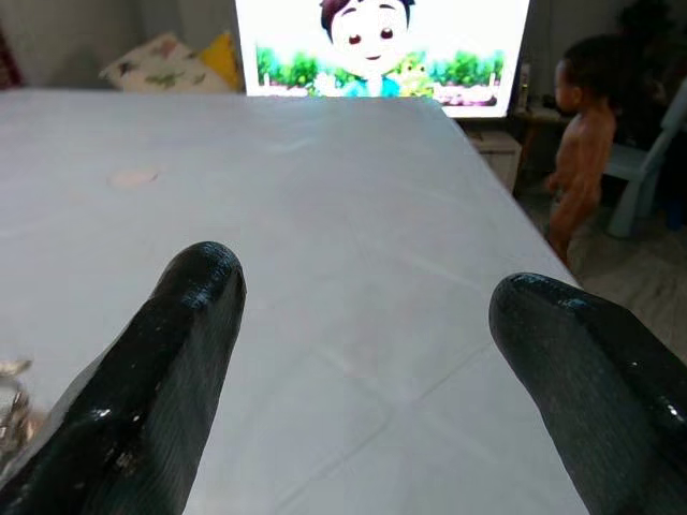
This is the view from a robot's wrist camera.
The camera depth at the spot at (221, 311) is 8.7 cm.
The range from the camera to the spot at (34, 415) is 21.1 cm.
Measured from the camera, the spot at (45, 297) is 29.5 cm away.
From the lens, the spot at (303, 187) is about 45.8 cm away.
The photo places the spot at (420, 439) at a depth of 20.9 cm.
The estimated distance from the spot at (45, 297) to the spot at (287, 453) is 20.9 cm.
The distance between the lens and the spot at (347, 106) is 83.7 cm.
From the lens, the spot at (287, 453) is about 20.1 cm away.
